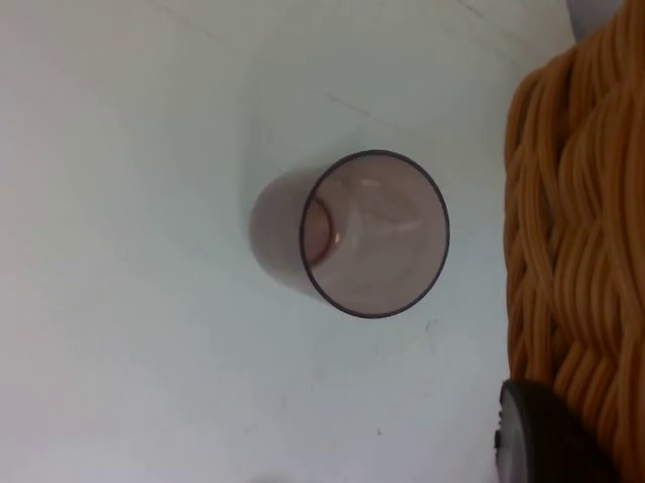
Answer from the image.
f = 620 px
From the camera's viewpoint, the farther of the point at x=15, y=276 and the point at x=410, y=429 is the point at x=410, y=429.
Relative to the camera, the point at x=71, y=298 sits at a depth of 30 cm.
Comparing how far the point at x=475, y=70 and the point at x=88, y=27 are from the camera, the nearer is the point at x=88, y=27.
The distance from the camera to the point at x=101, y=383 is 31 cm.
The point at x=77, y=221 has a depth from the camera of 30 cm.
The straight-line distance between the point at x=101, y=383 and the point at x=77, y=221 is 8 cm.
